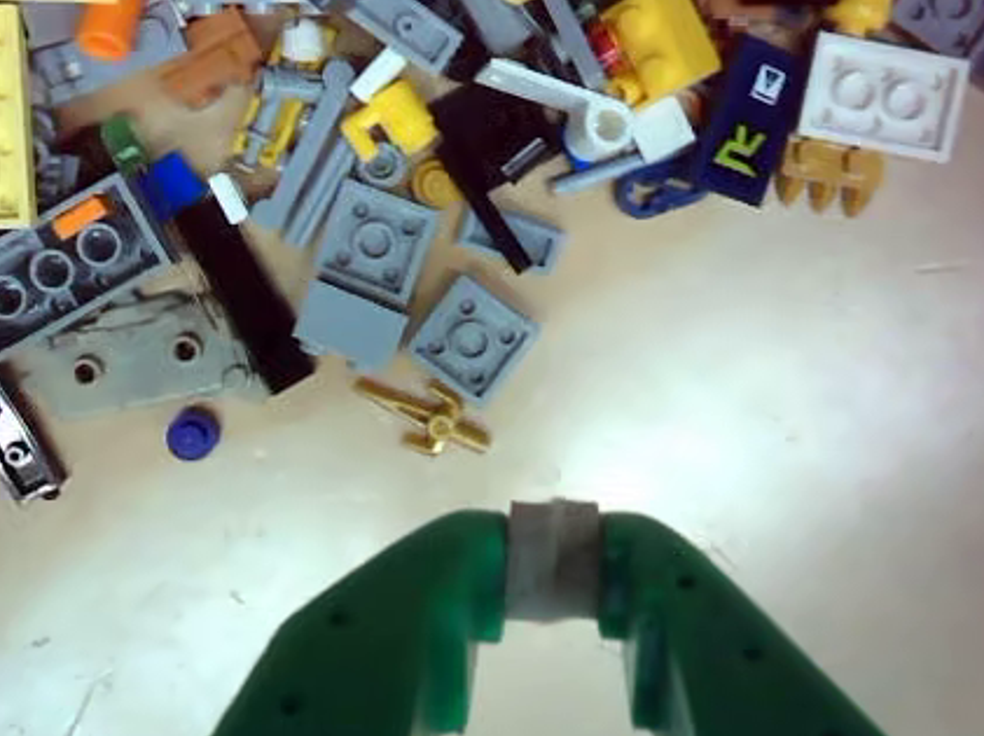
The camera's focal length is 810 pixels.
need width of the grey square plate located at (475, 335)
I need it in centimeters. 1.7 cm
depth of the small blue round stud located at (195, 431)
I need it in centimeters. 13.6 cm
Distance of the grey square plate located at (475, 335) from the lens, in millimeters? 140 mm
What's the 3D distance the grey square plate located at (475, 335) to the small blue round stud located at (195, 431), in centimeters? 5.0 cm
